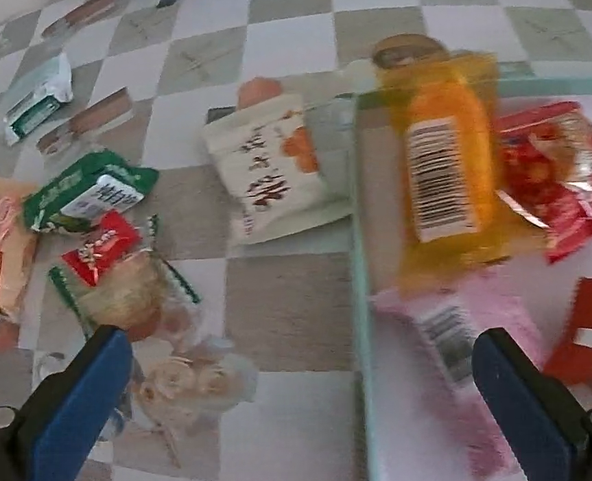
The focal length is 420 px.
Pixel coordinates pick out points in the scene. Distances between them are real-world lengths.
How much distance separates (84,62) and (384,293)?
1.069 ft

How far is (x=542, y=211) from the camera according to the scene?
0.561 ft

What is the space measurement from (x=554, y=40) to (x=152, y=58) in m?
0.311

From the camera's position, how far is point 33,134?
0.996ft

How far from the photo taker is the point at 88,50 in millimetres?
329

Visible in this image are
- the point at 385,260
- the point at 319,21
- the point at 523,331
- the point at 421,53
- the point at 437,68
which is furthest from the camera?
the point at 319,21

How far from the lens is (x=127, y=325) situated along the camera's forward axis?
0.215 meters

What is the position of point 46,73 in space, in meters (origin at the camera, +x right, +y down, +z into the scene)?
(-0.213, -0.138, 0.292)

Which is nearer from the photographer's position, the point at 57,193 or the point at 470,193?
the point at 470,193

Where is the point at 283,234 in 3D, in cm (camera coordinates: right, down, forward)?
(-0.6, -0.3, 21.3)

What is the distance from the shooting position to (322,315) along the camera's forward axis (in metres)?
0.210

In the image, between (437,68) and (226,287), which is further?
(226,287)

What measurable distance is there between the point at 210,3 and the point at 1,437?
1.154ft

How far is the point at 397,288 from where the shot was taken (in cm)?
18.5

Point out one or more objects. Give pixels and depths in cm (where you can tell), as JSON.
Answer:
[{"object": "white bag", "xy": [273, 168], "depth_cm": 22.2}, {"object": "pale green packet", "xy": [38, 97], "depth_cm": 28.3}, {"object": "red-topped cookie pack", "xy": [103, 245], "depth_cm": 20.9}, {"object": "pink pack", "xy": [457, 340], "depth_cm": 15.8}, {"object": "green-rimmed tray", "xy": [362, 272]}, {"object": "yellow bag", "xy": [445, 177], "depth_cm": 16.4}]

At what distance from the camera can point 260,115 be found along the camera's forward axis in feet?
0.786

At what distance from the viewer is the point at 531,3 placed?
0.835 ft

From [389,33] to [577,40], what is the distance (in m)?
0.146
